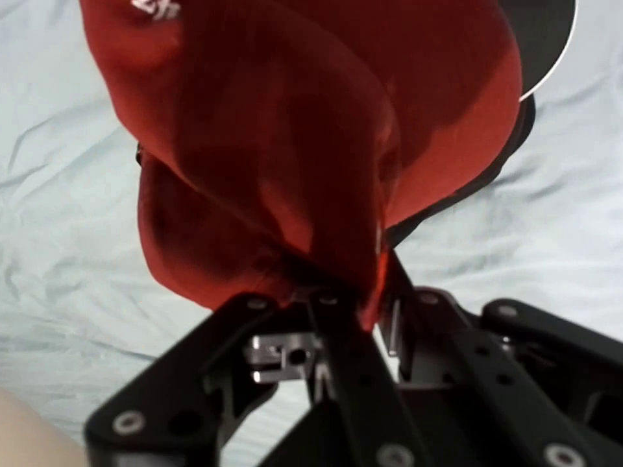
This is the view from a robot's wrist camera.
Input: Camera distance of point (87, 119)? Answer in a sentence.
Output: The distance from the camera to point (87, 119) is 47.4 cm.
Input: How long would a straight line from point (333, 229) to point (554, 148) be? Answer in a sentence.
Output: The real-world distance between point (333, 229) and point (554, 148) is approximately 36.3 cm.
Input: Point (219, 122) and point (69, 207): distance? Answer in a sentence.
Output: The distance from point (219, 122) to point (69, 207) is 52.2 cm.
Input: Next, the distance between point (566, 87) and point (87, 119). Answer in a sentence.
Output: The actual distance between point (566, 87) and point (87, 119) is close to 43.6 cm.
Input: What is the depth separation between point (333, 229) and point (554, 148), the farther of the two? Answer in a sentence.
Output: The distance from the camera to point (554, 148) exceeds that to point (333, 229) by 29.1 cm.
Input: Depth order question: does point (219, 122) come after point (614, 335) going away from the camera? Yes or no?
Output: No
